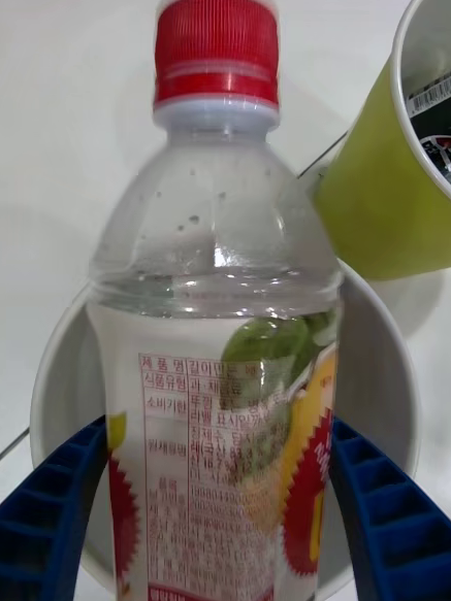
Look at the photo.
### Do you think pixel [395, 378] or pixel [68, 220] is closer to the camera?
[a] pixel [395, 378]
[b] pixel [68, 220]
[a]

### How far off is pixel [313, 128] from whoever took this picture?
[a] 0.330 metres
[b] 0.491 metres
[b]

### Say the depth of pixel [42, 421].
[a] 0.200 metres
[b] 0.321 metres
[a]

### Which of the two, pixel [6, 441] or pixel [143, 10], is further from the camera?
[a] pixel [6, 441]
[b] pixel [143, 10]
[b]

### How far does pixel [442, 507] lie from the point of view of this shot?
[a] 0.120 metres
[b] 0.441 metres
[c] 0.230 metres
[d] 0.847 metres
[b]

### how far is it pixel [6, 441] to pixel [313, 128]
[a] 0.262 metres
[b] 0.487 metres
[b]

